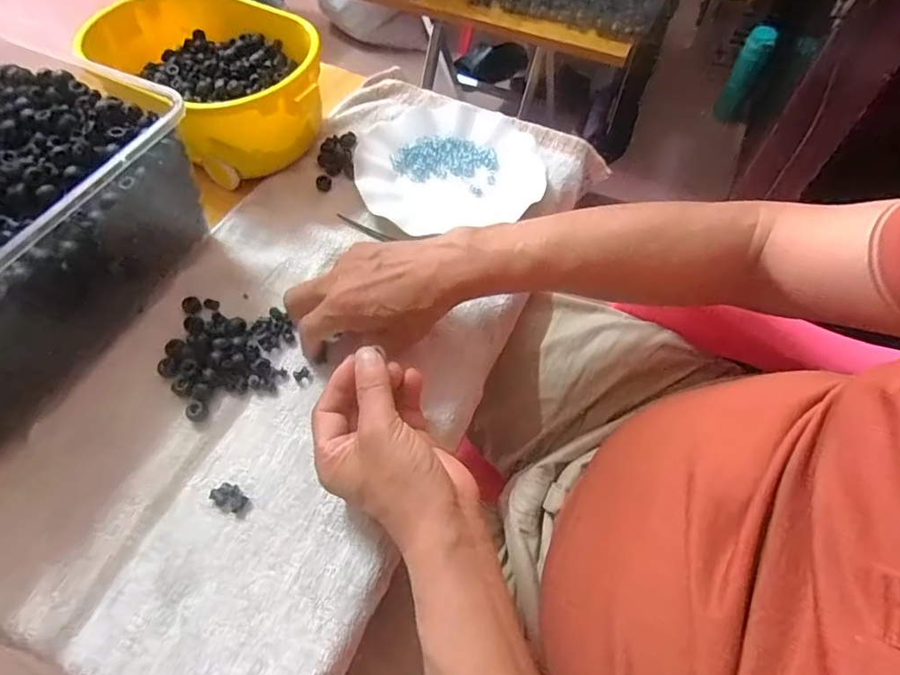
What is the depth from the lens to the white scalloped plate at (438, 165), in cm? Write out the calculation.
Edge pixels: (353, 165), (546, 166)
Physical size parallel to the image plane: about 20.4 cm
Size in the image = sqrt((546 - 353)^2 + (166 - 165)^2) = 193 px
Focal length: about 530 px
Depth = focal length * physical size / size in the image = 530 * 20.4 / 193 = 56.0 cm
